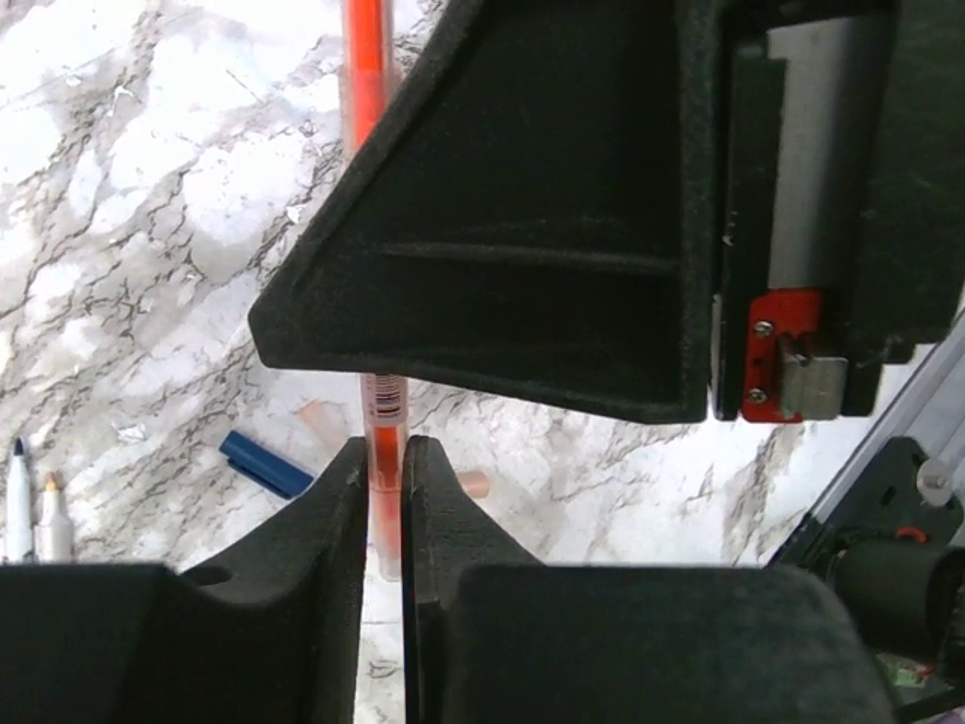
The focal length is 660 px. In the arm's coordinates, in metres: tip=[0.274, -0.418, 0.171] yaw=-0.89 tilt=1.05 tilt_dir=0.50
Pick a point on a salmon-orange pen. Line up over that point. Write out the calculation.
Salmon-orange pen: pixel (365, 77)
Spot straight below the gripper: (295, 460)
Gap right in the image: about -0.016 m (as if seen from straight overhead; perspective puts the point's pixel right of the landing spot)
Gap up in the image: about 0.066 m
Image right, in the arm's axes = (cos(yaw), sin(yaw)) = (cos(-0.89), sin(-0.89)) = (0.629, -0.777)
Image up, in the arm's axes = (-sin(yaw), cos(yaw)) = (0.777, 0.629)
Move = gap right * image right + gap up * image up = -0.016 * (0.629, -0.777) + 0.066 * (0.777, 0.629) = (0.041, 0.054) m
New position = tip + move = (0.274, -0.418) + (0.041, 0.054) = (0.315, -0.364) m
Length of the move = sqrt(0.041^2 + 0.054^2) = 0.068 m
Lined up to begin with (within 0.02 m)? 0.068 >= 0.02, so no
